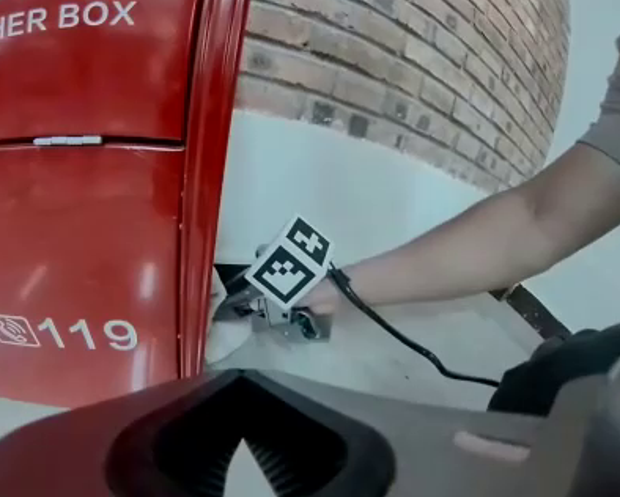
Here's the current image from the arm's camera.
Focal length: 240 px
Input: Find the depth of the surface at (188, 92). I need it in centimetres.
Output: 8.7
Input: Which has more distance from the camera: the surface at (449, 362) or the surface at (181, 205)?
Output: surface at (449, 362)
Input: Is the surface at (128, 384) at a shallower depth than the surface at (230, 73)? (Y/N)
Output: N.
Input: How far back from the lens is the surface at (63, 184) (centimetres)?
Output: 7.5
